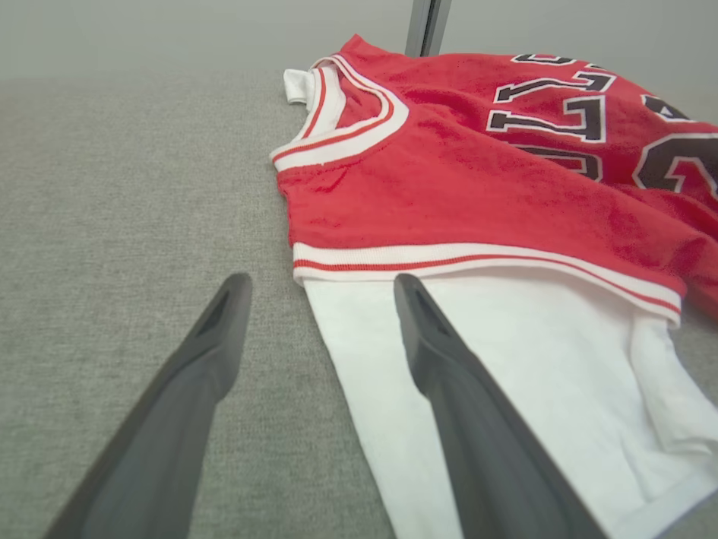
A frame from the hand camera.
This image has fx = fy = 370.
- Given the spot at (32, 140) and the spot at (381, 299), return the one closer to the camera.
- The spot at (381, 299).
- For this photo, is the spot at (704, 512) or the spot at (243, 73) closer to the camera?
- The spot at (704, 512).
- The spot at (362, 272) and the spot at (649, 67): which is further from the camera?
- The spot at (649, 67).
- Give me the range from the camera to the spot at (355, 52).
- 12.1 inches.
- Q: distance between the spot at (243, 73) and the spot at (649, 67)?
- 31.8 inches.
